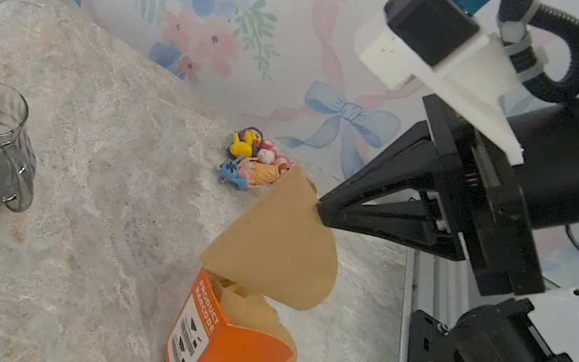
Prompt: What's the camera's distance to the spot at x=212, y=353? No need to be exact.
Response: 16 inches

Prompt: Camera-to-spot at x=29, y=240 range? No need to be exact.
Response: 17 inches

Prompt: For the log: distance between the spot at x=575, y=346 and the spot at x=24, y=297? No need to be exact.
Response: 19 inches

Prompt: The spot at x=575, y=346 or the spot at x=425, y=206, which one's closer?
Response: the spot at x=425, y=206

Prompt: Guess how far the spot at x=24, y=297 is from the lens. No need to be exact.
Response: 16 inches

